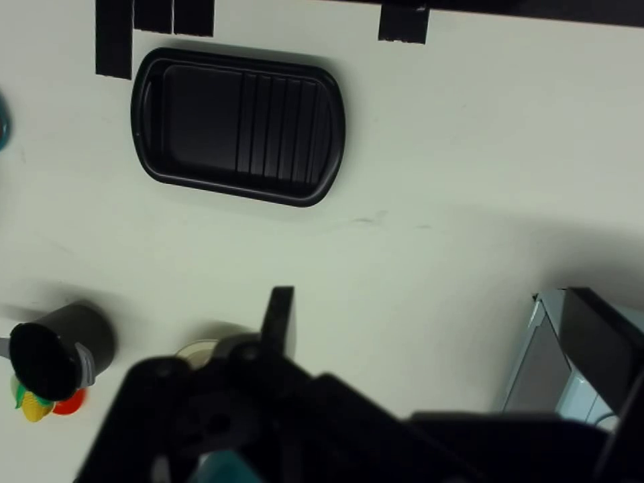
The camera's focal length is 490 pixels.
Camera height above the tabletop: 0.554 m.
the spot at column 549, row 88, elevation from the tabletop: 0.000 m.
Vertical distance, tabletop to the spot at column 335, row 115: 0.022 m.
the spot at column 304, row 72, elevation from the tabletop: 0.019 m.
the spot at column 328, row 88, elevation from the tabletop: 0.020 m.
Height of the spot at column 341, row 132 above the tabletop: 0.023 m.
